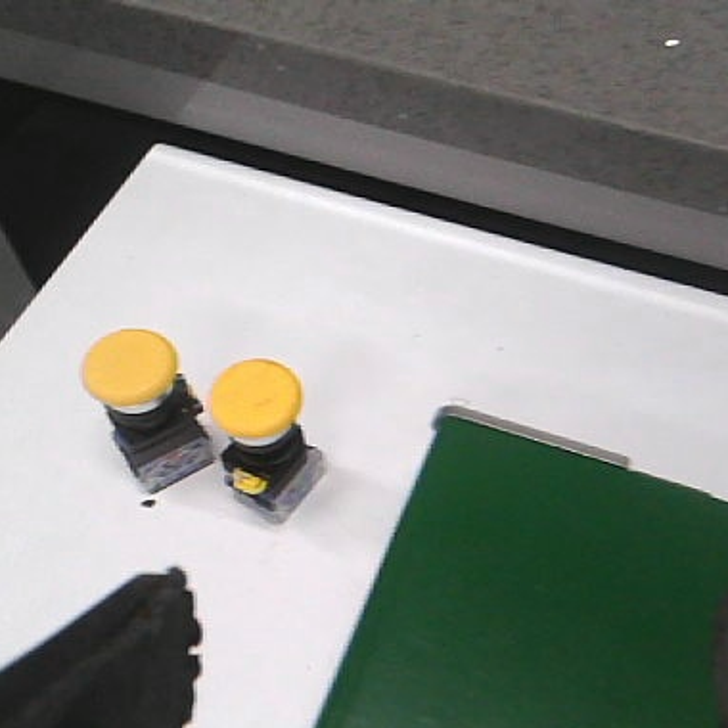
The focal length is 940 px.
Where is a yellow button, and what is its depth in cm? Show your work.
Location: (133, 363)
Opposite edges: (83, 368), (177, 368)
Size in pixels = 177 - 83 = 94 px
Real size: about 3.6 cm
Depth = focal length * real size / size in pixels = 940 * 3.6 / 94 = 36.0 cm
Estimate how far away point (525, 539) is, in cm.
35.2
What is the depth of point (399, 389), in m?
0.47
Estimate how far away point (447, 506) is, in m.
0.36
